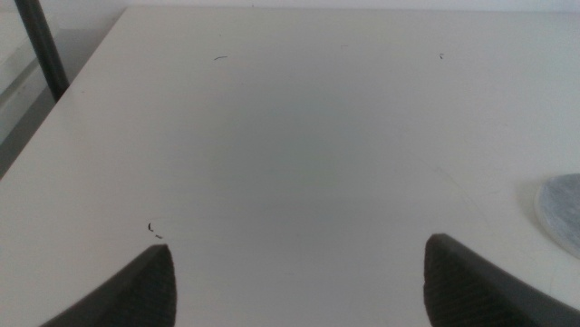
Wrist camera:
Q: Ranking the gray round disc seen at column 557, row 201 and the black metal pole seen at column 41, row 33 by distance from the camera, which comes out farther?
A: The black metal pole
